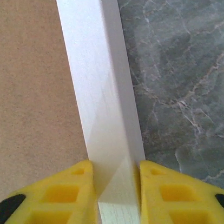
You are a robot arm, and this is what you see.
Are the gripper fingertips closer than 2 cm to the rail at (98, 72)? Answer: no
